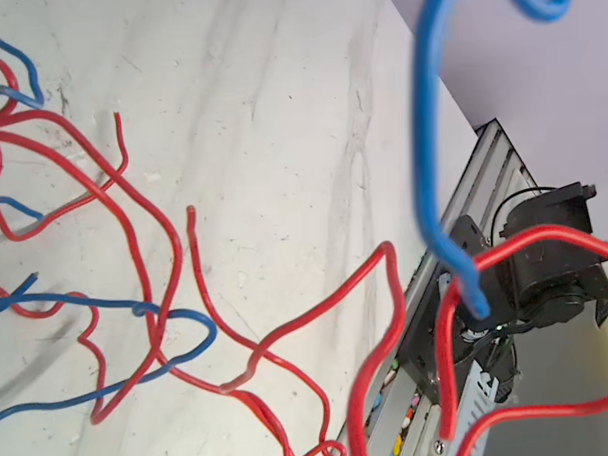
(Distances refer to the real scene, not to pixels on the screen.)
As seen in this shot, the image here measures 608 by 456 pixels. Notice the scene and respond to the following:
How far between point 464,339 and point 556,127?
0.352 metres

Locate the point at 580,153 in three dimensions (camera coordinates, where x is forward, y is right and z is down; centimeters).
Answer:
(64.9, 36.8, -9.4)

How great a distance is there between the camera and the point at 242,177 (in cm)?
36.5

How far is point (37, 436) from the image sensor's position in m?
0.241

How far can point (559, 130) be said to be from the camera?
0.647 metres

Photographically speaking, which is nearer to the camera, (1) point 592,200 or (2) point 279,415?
(2) point 279,415

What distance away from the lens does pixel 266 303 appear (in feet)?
1.113

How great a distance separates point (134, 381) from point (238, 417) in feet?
0.195

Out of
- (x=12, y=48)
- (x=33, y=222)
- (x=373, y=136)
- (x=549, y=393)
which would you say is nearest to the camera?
(x=33, y=222)

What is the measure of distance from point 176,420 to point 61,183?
4.84 inches

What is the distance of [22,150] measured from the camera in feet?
0.931

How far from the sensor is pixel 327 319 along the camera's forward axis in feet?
1.199

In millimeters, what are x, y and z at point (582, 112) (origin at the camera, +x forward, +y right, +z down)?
(620, 354, -138)

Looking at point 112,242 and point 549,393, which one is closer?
point 112,242

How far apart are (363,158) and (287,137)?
0.272 feet

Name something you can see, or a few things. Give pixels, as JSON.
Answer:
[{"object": "red cable", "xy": [553, 230]}]

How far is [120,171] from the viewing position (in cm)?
31.0

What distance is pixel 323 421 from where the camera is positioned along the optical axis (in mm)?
331
